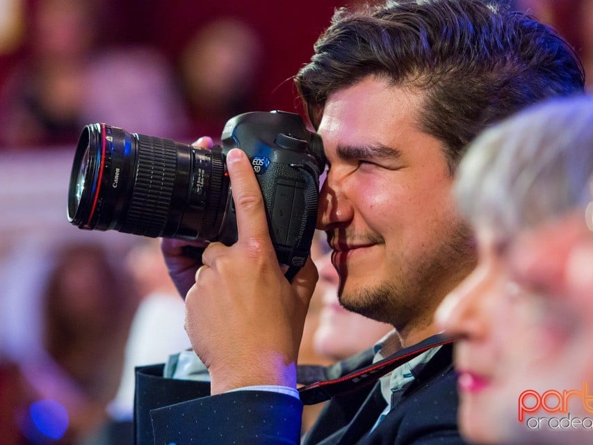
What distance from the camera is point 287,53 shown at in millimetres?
7320

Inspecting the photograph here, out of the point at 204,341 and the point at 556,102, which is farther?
the point at 204,341

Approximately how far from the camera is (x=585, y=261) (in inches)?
36.3

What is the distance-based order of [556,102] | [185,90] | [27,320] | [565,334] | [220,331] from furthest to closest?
[185,90] > [27,320] > [220,331] > [556,102] > [565,334]

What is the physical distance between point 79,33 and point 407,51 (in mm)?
4778

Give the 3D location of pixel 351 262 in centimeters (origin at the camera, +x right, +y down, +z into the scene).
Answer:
(8, 6, 225)

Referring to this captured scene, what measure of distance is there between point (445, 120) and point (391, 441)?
0.53 metres

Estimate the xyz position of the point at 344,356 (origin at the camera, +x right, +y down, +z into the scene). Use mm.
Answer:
(104, 291, 3316)

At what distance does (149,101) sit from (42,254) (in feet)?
2.98

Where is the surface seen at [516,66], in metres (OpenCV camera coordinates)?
(0.32, -0.23, 2.21)

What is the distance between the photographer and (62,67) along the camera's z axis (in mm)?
6506

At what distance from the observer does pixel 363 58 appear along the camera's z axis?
229 centimetres

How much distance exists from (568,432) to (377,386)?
53.7 inches

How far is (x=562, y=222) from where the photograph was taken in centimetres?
96

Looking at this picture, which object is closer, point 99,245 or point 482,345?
point 482,345

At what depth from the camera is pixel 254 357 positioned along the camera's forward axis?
188 cm

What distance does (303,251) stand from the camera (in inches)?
84.4

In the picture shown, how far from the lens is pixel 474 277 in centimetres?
109

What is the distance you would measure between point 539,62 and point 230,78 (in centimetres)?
459

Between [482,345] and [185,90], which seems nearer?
[482,345]

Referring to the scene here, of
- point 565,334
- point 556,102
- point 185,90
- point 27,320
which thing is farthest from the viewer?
point 185,90

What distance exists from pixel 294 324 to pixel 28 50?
4.96 m

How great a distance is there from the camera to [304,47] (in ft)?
23.6
